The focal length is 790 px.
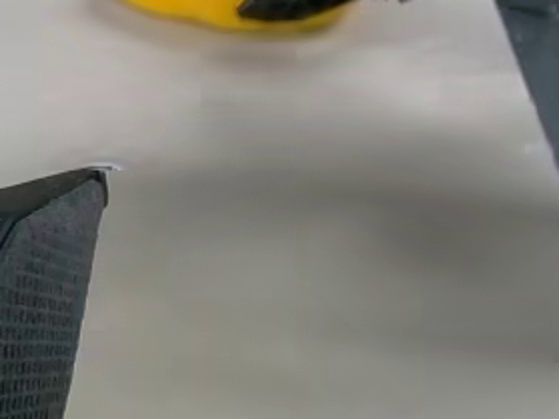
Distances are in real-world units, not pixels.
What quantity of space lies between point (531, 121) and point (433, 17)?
116mm

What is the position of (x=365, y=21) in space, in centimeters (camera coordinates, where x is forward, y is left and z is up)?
(44.7, -5.0, 10.8)

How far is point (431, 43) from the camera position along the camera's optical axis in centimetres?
42.8

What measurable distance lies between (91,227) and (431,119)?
28.7cm

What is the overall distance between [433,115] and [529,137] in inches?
1.77

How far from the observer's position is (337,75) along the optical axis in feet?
1.310

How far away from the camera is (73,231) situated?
93 mm

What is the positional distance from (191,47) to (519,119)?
6.93 inches

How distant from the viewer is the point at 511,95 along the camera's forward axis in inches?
15.08

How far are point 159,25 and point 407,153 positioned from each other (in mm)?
178

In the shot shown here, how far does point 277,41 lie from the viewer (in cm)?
42.7

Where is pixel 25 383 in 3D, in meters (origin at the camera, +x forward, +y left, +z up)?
(0.077, 0.024, -0.017)

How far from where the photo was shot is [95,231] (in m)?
0.102

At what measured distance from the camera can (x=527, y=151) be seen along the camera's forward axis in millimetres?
346

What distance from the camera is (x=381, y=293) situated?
0.916ft

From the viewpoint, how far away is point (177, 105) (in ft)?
1.240

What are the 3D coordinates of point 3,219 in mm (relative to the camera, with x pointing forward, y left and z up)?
(77, 26, -1)
